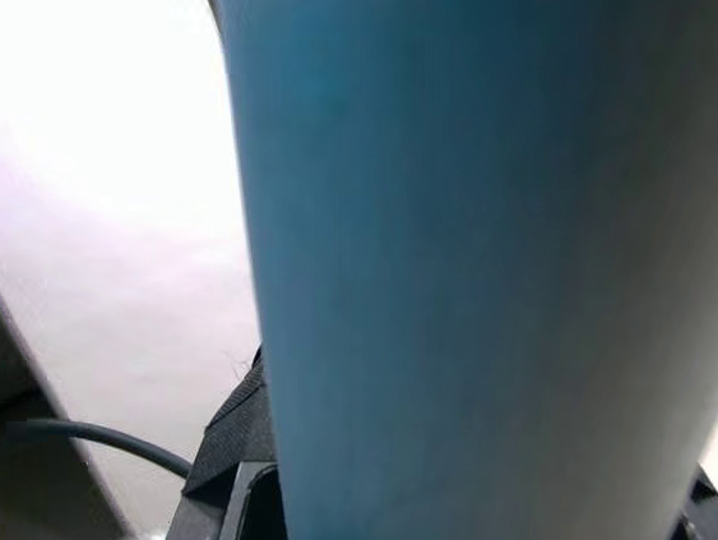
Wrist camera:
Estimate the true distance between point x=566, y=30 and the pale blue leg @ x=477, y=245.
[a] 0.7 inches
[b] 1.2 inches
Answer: a
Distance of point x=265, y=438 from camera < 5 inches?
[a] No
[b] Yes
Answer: b
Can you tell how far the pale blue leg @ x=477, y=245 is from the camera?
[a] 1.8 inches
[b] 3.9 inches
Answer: a
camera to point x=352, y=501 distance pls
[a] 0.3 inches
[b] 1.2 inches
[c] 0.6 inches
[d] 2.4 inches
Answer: d
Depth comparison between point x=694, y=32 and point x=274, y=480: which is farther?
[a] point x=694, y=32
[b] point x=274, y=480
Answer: b
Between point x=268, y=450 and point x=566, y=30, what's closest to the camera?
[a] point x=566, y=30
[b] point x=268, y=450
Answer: a
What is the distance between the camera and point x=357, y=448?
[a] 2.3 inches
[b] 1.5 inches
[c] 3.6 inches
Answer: a
